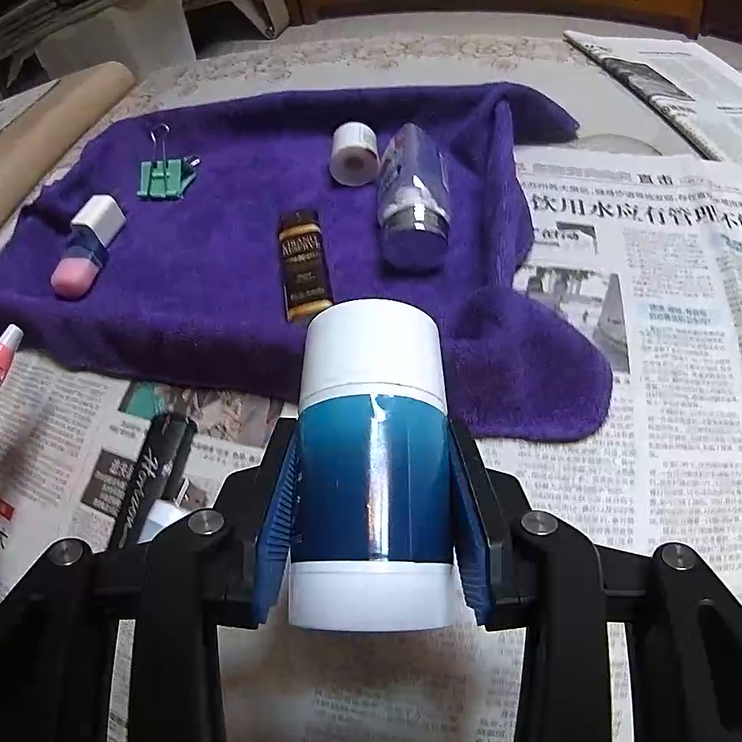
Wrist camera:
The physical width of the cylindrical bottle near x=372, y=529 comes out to 32 millimeters.
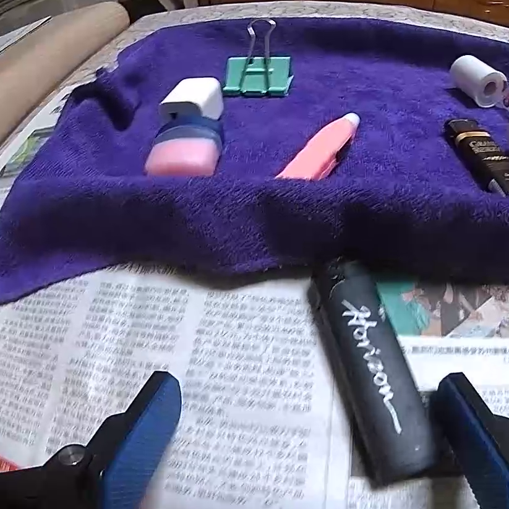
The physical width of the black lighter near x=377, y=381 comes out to 22 millimeters.
